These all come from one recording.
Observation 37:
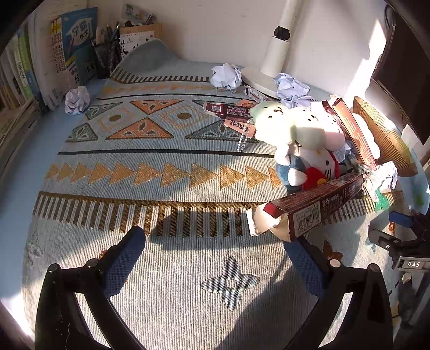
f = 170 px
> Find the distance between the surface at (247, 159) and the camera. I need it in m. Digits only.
0.175
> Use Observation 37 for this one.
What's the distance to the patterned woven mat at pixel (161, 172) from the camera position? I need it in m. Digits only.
0.151
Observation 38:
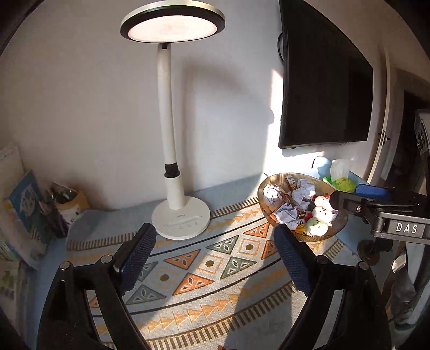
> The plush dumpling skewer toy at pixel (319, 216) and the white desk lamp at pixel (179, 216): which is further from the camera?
white desk lamp
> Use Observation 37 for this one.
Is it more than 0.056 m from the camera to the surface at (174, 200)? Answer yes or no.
yes
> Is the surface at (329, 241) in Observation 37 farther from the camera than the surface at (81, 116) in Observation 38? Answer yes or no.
no
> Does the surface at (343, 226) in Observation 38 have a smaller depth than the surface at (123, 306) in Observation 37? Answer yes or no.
no
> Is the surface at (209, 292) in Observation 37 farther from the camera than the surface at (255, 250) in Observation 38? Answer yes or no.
no
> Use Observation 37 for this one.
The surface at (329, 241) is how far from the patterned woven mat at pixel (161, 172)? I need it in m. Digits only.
0.183
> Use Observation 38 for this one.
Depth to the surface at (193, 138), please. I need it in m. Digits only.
0.450
